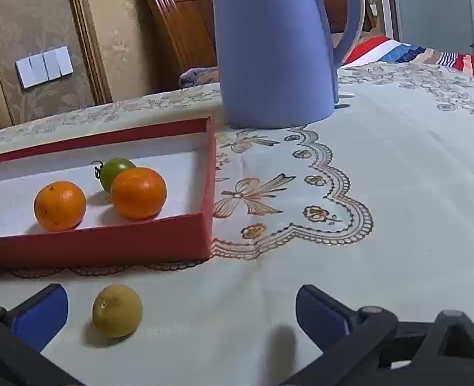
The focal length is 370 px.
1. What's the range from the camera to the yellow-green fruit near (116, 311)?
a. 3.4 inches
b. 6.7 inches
b
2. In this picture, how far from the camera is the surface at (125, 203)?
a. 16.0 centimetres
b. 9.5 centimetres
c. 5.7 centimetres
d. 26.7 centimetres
d
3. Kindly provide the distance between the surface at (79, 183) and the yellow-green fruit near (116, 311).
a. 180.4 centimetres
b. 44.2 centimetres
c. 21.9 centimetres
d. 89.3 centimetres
c
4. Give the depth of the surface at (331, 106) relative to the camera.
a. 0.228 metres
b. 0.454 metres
b
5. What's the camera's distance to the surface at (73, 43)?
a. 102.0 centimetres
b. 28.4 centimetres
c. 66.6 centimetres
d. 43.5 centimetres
a
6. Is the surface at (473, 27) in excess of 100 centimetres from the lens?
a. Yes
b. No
a
